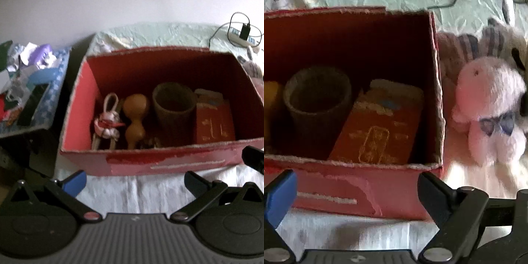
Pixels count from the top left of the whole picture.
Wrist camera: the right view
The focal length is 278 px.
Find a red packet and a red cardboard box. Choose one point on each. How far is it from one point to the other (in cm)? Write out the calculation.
Red packet: at (381, 126), depth: about 30.7 cm
Red cardboard box: at (322, 193), depth: about 23.4 cm
Offset across the image: about 7.9 cm
Depth offset = 30.7 - 23.4 = 7.3 cm
Straight-line distance = sqrt(offset across the image^2 + depth offset^2) = sqrt(7.9^2 + 7.3^2) = 10.8 cm
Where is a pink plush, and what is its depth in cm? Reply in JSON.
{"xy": [492, 107], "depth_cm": 25.8}
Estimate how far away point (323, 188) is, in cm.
22.4
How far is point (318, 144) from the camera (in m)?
0.337
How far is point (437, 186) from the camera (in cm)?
10.6
